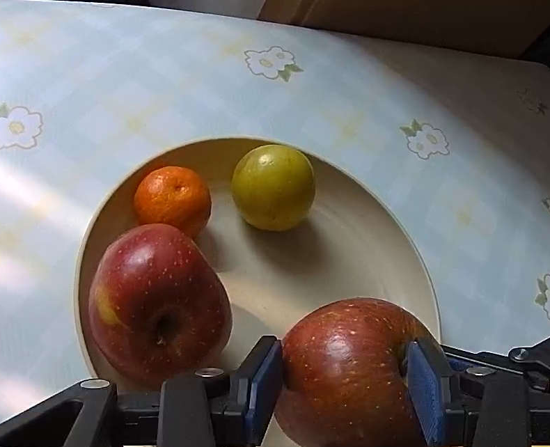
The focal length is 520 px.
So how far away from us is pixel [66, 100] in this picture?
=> Measured from the camera, pixel [66, 100] is 0.296 metres away.
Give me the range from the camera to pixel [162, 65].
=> From the viewpoint of this photo, pixel [162, 65] is 0.338 metres away.
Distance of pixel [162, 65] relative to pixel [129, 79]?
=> A straight line from pixel [129, 79] to pixel [162, 65] would be 0.028 metres long.
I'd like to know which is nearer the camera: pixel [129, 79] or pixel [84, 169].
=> Measured from the camera, the closer of pixel [129, 79] and pixel [84, 169] is pixel [84, 169].
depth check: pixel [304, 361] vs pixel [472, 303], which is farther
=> Looking at pixel [304, 361] and pixel [472, 303], the one further back is pixel [472, 303].
